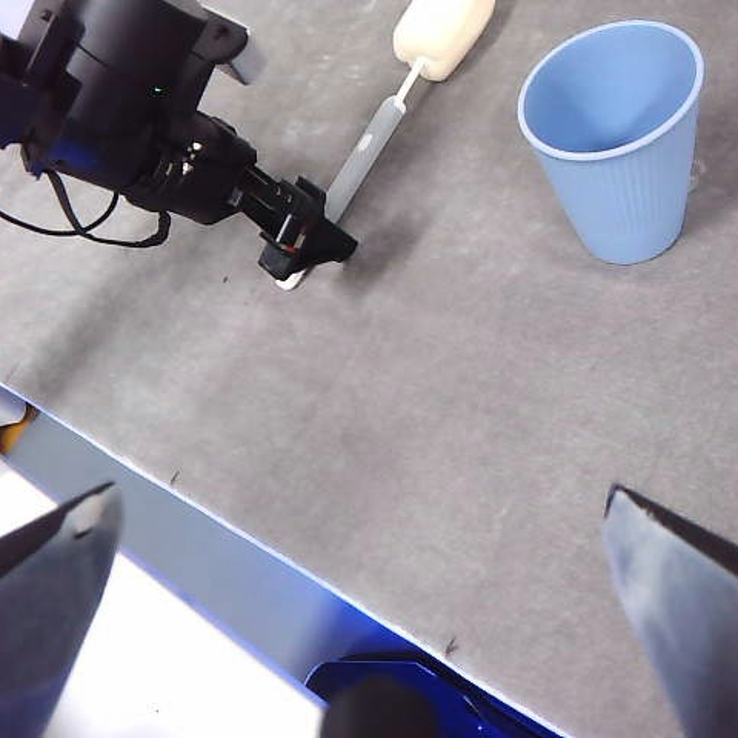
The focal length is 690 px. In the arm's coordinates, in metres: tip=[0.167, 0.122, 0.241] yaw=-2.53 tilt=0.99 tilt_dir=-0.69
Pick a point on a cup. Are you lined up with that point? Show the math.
Cup: pixel (609, 100)
Spot straight below the gripper: (551, 681)
Error right in the image ≈ 0.076 m
Error up in the image ≈ 0.251 m
Image right, in the arm's axes = (cos(yaw), sin(yaw)) = (cos(-2.53), sin(-2.53)) = (-0.819, -0.574)
Image up, in the arm's axes = (-sin(yaw), cos(yaw)) = (0.574, -0.819)
Move = error right * image right + error up * image up = 0.076 * (-0.819, -0.574) + 0.251 * (0.574, -0.819) = (0.082, -0.249) m
New position = tip + move = (0.167, 0.122) + (0.082, -0.249) = (0.249, -0.127) m
Length of the move = sqrt(0.082^2 + (-0.249)^2) = 0.262 m
Lined up (within 0.02 m)? 0.262 >= 0.02, so no
